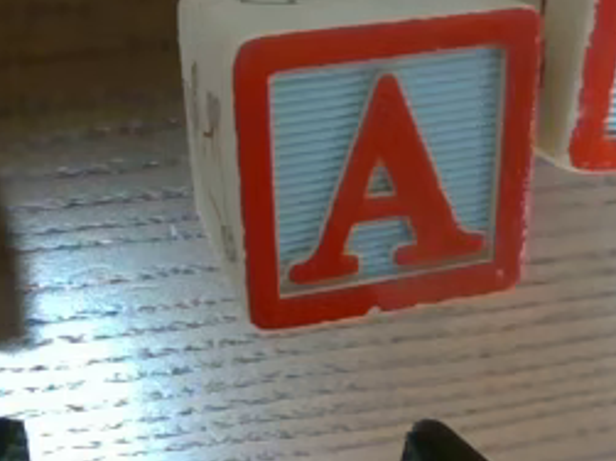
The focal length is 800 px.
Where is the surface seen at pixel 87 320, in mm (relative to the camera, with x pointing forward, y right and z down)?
(107, -30, 12)

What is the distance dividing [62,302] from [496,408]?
73 mm

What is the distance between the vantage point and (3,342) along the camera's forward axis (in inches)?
4.11

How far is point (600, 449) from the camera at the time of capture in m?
0.149

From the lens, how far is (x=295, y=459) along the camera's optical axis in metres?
0.129

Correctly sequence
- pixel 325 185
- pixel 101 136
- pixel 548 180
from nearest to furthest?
1. pixel 325 185
2. pixel 101 136
3. pixel 548 180

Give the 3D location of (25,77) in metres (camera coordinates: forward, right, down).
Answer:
(0.091, -0.034, -0.018)

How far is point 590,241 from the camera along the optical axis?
12.8 centimetres

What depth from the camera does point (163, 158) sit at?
10.0cm

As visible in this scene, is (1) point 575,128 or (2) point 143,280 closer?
(1) point 575,128

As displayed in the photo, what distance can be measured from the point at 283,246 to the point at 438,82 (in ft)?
0.068

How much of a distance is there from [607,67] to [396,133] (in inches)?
0.86

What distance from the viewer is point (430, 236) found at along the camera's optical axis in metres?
0.080

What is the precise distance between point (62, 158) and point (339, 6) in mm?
41

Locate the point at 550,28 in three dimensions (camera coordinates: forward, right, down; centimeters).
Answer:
(8.1, 2.4, -2.0)

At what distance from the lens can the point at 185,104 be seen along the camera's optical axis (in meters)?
0.098

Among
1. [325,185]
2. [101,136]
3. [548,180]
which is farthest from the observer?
[548,180]

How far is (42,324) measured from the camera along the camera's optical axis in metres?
0.105

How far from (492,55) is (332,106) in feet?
0.051

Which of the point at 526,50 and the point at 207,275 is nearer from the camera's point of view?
the point at 526,50

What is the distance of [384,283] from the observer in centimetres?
8.1
